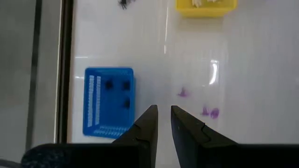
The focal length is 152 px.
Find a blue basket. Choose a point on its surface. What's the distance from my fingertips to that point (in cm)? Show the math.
Where the fingertips would meet: at (164, 111), depth ≈ 11.0 cm
Blue basket: at (108, 102), depth ≈ 37.8 cm
Forward = object depth - fingertip depth = 37.8 - 11.0 = 26.8 cm
Right of the fingertips ≈ -11.6 cm
Down from the fingertips ≈ 2.3 cm
Straight-line distance = √(forward² + right² + down²) = √(26.8² + (-11.6)² + 2.3²) = 29.3 cm
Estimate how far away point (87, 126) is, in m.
0.341
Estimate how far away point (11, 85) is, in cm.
152.4
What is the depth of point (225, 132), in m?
0.326
